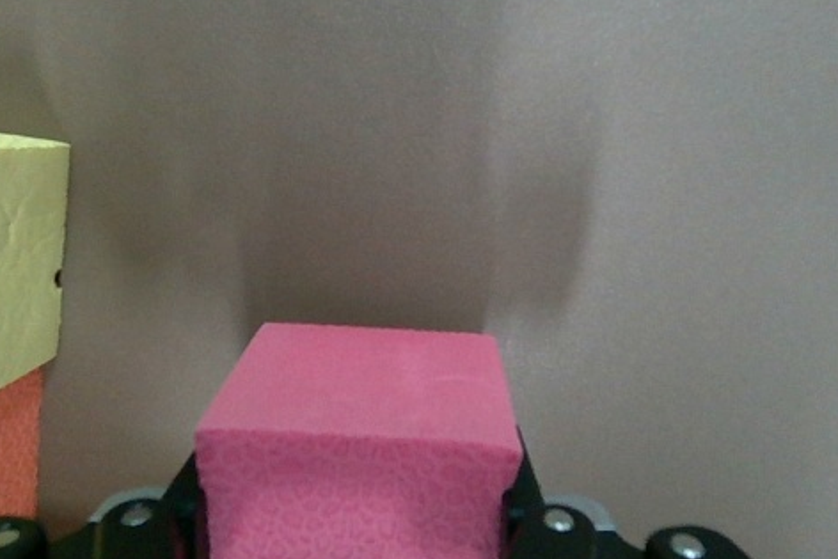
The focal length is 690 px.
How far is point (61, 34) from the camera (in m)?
0.186
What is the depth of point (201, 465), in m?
0.124
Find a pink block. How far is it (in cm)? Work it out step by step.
Location: (361, 449)
Opposite edges: (203, 480), (512, 480)
Apparent size = 512 - 203 = 309 px
Real size ≈ 5.6 cm
Distance = focal length × real size / apparent size = 690 × 5.6 / 309 = 12.5 cm
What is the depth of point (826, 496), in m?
0.196
